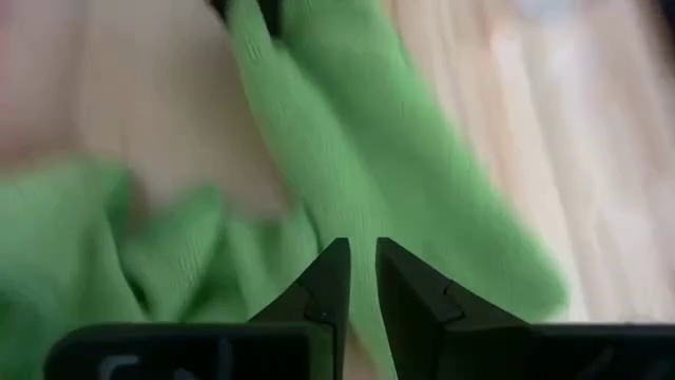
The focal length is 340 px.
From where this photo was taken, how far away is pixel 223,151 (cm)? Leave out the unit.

16.5

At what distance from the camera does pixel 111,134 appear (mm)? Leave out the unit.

155

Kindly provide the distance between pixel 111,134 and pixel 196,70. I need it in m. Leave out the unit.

0.051

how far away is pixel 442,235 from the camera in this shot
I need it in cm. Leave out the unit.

17.1

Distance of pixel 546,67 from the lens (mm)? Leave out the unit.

227

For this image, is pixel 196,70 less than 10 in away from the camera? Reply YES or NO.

YES

